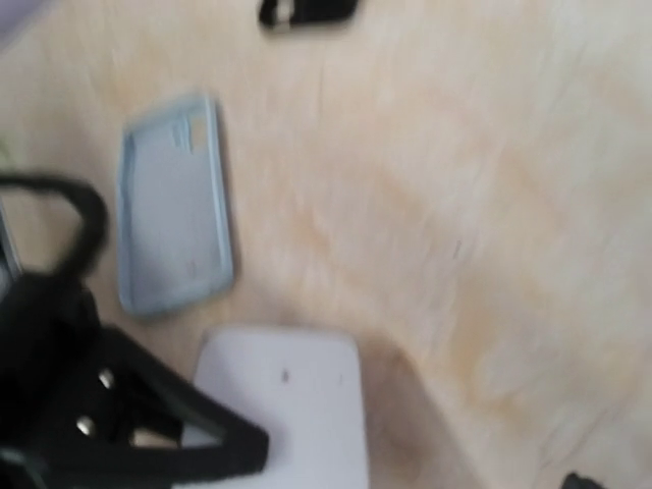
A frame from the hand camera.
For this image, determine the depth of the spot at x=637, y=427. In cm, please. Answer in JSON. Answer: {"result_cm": 21.2}
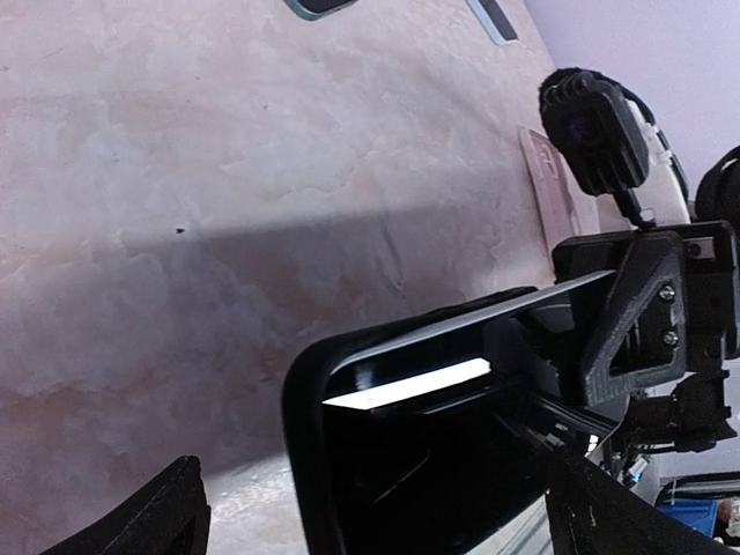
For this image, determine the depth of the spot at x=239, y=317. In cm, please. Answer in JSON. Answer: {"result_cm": 15.6}
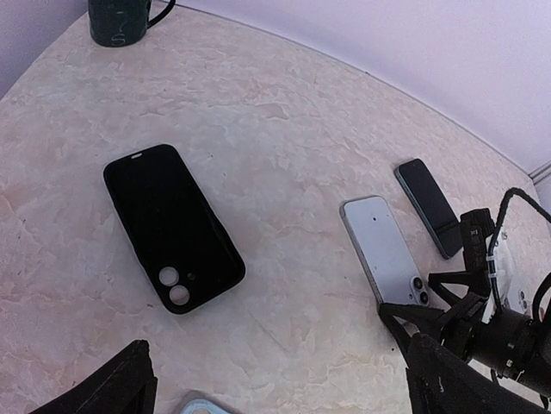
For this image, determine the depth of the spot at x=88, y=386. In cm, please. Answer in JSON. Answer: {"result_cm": 6.0}
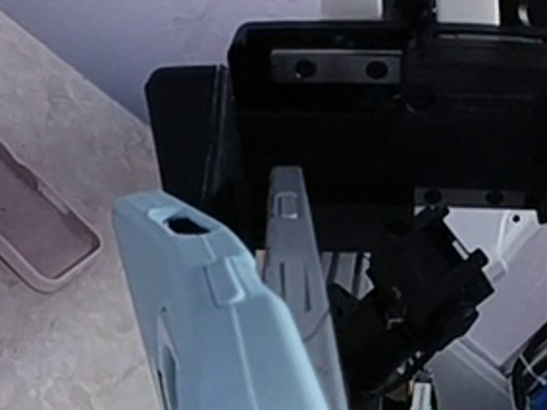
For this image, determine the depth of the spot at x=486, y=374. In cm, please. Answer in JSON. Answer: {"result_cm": 72.9}
